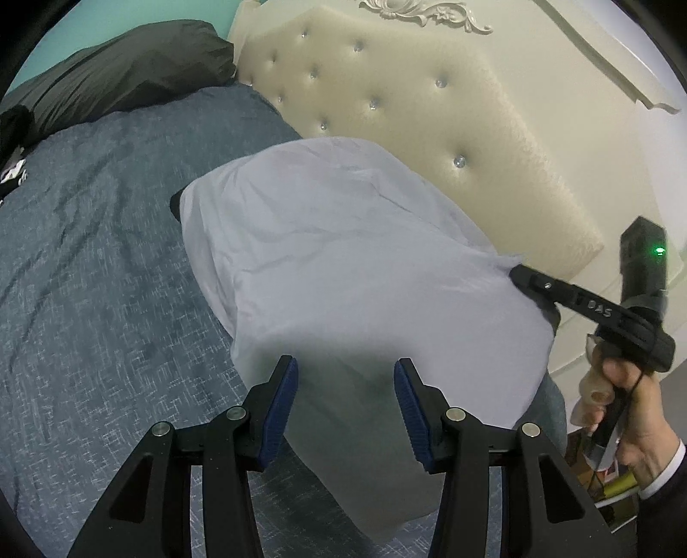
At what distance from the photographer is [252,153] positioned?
0.42 m

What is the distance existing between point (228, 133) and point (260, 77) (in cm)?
29.8

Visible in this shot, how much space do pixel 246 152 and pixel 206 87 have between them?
42.9 centimetres

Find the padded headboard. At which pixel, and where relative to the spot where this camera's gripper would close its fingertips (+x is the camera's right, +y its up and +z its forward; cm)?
(430, 129), offset (13.8, 29.8, 22.5)

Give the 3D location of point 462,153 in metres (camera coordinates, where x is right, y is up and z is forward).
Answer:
(0.182, 0.214, 0.340)

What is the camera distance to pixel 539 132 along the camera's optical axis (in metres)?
0.25

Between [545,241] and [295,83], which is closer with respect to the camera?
[545,241]

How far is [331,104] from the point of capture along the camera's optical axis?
433 mm

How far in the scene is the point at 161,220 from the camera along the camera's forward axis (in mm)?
273

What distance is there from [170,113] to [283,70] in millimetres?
303

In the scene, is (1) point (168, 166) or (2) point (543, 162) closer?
(2) point (543, 162)

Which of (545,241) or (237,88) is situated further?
(237,88)

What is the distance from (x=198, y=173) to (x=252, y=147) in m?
0.14

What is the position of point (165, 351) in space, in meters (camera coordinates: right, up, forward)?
(-0.164, -0.055, 0.194)

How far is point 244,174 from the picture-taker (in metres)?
0.21

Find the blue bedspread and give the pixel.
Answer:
(86, 266)

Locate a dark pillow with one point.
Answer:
(120, 73)

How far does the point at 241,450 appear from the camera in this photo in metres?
0.06

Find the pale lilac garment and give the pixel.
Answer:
[344,266]

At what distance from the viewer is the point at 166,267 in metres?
0.24

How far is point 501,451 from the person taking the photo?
5.7 cm
